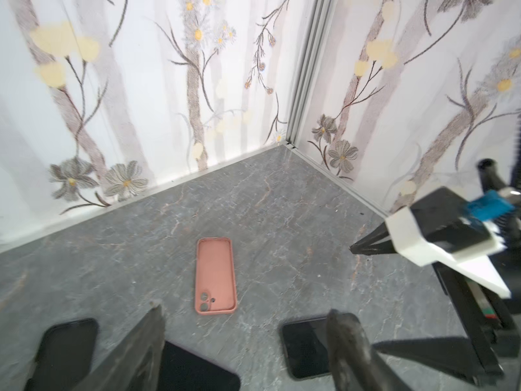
If the camera wanted to lean toward the dark phone case located at (89, 322), which way would it lean, left or right?
left
Starting from the middle of the photo, should the arm slide right or left to avoid the dark phone case located at (89, 322)?
right
